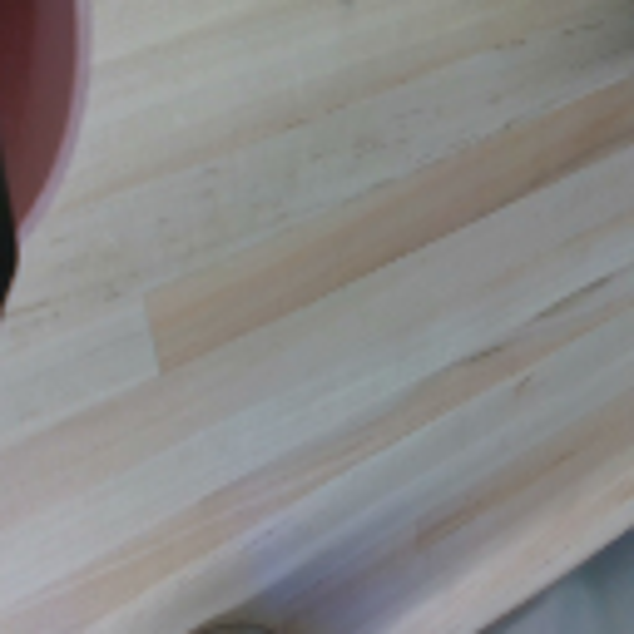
the surface at (91, 304) distance from lens (metres)	0.248
the surface at (606, 423) distance from lens (metres)	0.499
the surface at (195, 393) distance from lens (metres)	0.293
the surface at (473, 468) distance from lens (metres)	0.438
